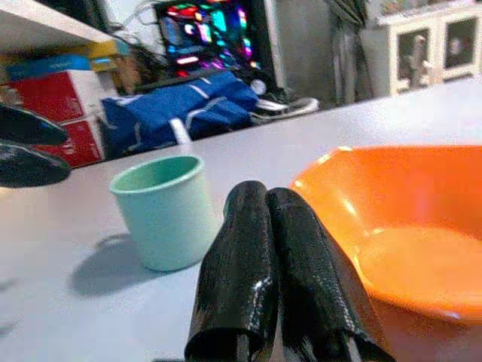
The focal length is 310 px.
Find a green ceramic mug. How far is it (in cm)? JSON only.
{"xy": [161, 194], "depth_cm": 23.2}
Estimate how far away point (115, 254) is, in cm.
30.3
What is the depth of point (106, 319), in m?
0.221
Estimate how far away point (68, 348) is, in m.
0.204
